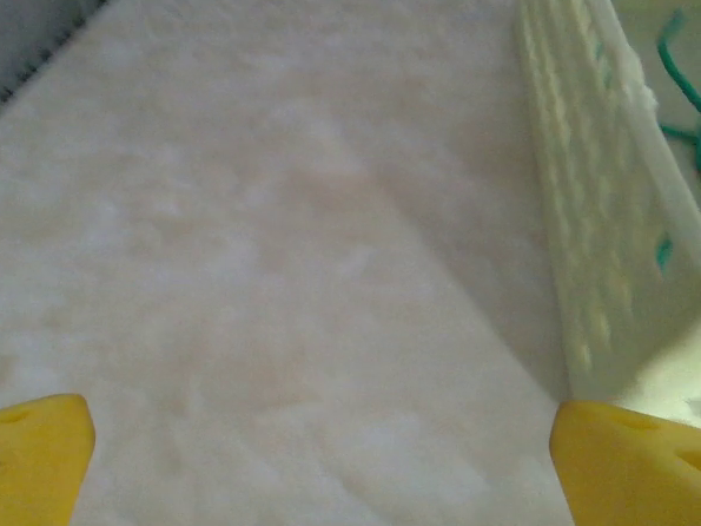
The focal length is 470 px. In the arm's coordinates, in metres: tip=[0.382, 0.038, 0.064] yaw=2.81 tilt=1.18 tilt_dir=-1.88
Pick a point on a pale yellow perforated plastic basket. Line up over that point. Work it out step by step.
Pale yellow perforated plastic basket: pixel (621, 189)
Going straight down, the gripper lands at: (330, 490)
Gap right in the image ≈ 0.072 m
Gap up in the image ≈ 0.046 m
Image right, in the arm's axes = (cos(yaw), sin(yaw)) = (cos(2.81), sin(2.81)) = (-0.946, 0.326)
Image up, in the arm's axes = (-sin(yaw), cos(yaw)) = (-0.326, -0.946)
Move = gap right × image right + gap up × image up = 0.072 × (-0.946, 0.326) + 0.046 × (-0.326, -0.946) = (-0.083, -0.020) m
Goal = tip + move = (0.382, 0.038) + (-0.083, -0.020) = (0.299, 0.018) m
Distance to move = √((-0.083)² + (-0.020)²) = 0.085 m
Lined up to begin with (within 0.02 m)? 0.085 ≥ 0.02, so no
